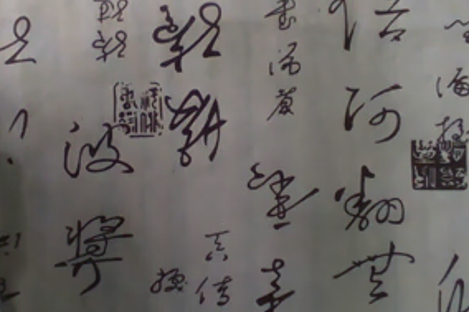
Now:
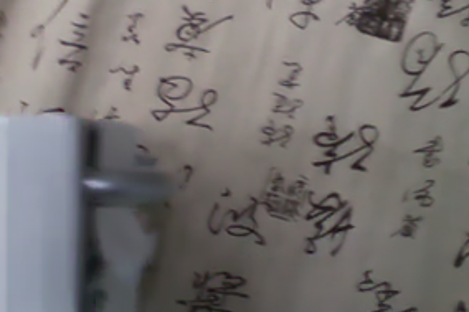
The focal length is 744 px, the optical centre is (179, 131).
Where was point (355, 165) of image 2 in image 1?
[207, 52]
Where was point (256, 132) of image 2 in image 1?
[87, 50]
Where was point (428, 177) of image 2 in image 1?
[289, 40]
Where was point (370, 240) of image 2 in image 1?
[247, 130]
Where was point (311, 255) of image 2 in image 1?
[187, 167]
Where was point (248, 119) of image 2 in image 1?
[73, 38]
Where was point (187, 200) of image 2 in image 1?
[32, 148]
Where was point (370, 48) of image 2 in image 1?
out of view
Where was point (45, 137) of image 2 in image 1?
out of view
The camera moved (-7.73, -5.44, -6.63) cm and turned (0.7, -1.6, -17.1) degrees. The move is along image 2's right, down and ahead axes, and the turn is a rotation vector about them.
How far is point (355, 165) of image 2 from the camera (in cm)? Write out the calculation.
Same point in image 1: (207, 52)
Lens distortion: small
With the camera's turn undone = (207, 52) rotated by (-0.7, 1.6, 17.1) degrees = (248, 76)
Disparity in x = 248 - 355 = -107 px
Pixels from centre = 248 - 179 = 69 px
Depth = (focal length · move right - pixels from centre · move ahead) / disparity = (744 · (-7.73) - 69 · (-6.63)) / (-107) = (-5751.12 - (-457.47)) / (-107) = -5293.65 / (-107) = 49.5 cm
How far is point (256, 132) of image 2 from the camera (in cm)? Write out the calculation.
Same point in image 1: (87, 50)
Lens distortion: small
With the camera's turn undone = (87, 50) rotated by (-0.7, 1.6, 17.1) degrees = (134, 39)
Disparity in x = 134 - 256 = -122 px
Pixels from centre = 134 - 179 = -45 px
Depth = (focal length · move right - pixels from centre · move ahead) / disparity = (744 · (-7.73) - (-45) · (-6.63)) / (-122) = (-5751.12 - 298.35) / (-122) = -6049.47 / (-122) = 49.6 cm
